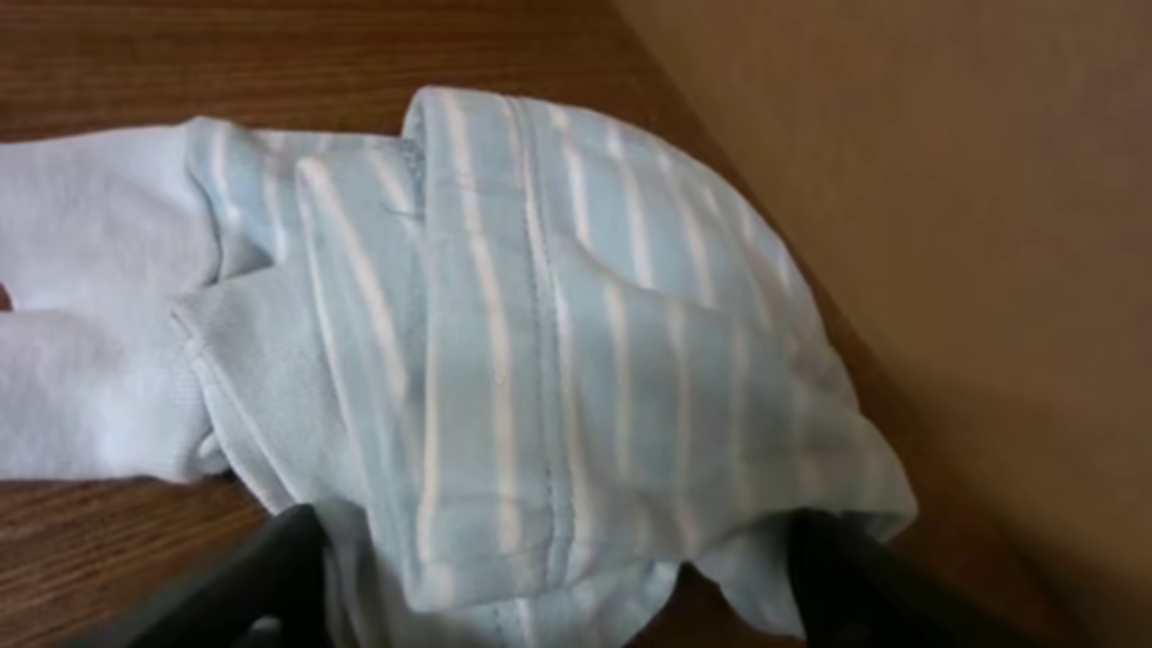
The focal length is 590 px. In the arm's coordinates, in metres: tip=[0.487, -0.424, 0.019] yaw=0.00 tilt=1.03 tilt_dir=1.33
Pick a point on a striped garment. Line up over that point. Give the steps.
Striped garment: pixel (517, 368)
Spot straight below the gripper: (569, 536)
Gap right in the picture ~ -0.015 m
Gap up in the picture ~ 0.020 m
Picture right, in the arm's axes = (cos(yaw), sin(yaw)) = (cos(0.00), sin(0.00)) = (1.000, 0.000)
Picture up, in the arm's axes = (-sin(yaw), cos(yaw)) = (0.000, 1.000)
Move = gap right * picture right + gap up * picture up = -0.015 * (1.000, 0.000) + 0.020 * (0.000, 1.000) = (-0.015, 0.020) m
New position = tip + move = (0.487, -0.424) + (-0.015, 0.020) = (0.472, -0.404) m
Distance to move = sqrt((-0.015)**2 + 0.020**2) = 0.025 m
Lined up already (within 0.02 m)? 0.025 >= 0.02, so no
